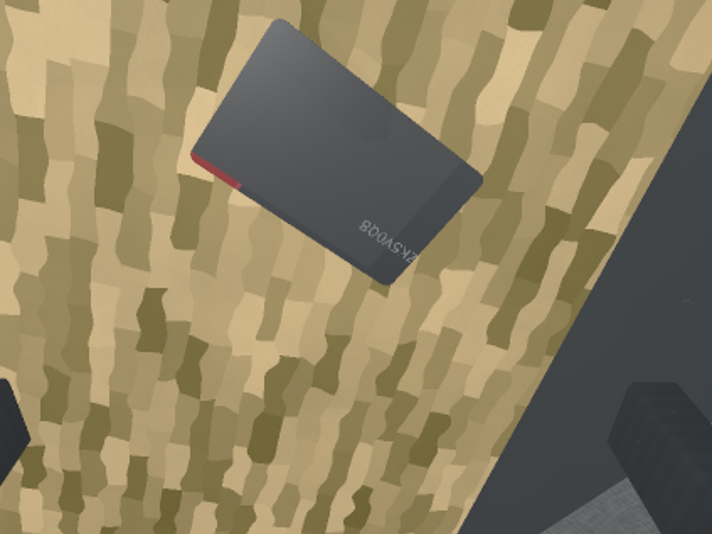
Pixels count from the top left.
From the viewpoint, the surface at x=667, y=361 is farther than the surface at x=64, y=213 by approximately five centimetres.
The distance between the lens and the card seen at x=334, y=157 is sixteen centimetres.
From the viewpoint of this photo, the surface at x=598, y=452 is twenty-four centimetres away.
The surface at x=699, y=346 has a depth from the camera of twenty-one centimetres.
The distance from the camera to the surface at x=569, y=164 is seventeen centimetres.
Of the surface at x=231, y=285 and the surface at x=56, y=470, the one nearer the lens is the surface at x=231, y=285.
